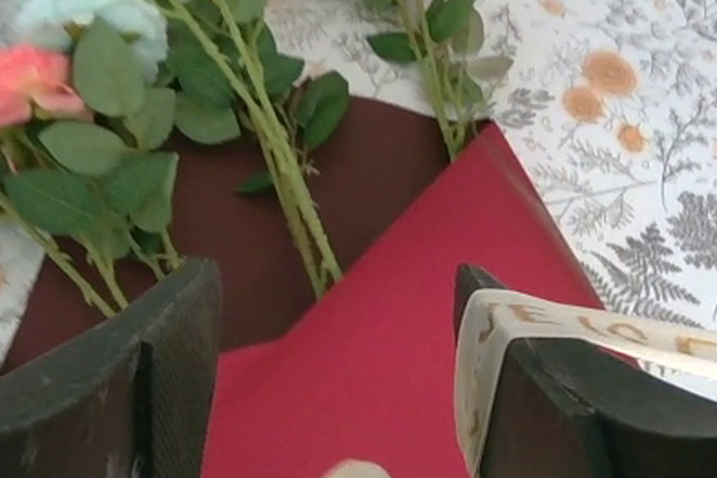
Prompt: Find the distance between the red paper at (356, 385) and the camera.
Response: ~30.8cm

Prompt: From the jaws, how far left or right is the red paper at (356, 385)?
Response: 1.1cm to the right

